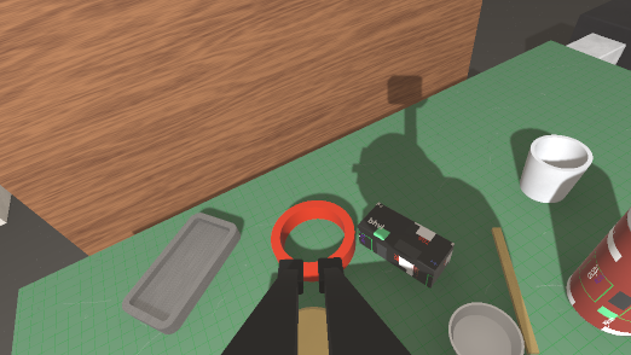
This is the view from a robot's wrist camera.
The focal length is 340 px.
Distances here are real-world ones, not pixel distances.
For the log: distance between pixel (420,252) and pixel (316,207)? About 13.7 cm
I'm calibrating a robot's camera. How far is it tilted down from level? About 46°
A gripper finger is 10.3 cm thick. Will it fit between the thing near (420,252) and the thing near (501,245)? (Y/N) N
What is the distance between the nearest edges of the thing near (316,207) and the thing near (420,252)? About 0.4 cm
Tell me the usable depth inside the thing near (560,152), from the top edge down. About 5.6 cm
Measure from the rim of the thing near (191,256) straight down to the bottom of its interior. About 0.8 cm
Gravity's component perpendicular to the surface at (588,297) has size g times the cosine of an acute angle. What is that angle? About 90°
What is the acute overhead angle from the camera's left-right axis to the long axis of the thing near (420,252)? About 42°
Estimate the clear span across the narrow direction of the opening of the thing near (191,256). About 5.7 cm
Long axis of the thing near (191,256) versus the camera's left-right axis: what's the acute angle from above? About 65°
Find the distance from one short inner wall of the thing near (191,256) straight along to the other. About 12.5 cm
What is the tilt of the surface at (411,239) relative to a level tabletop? About 0°
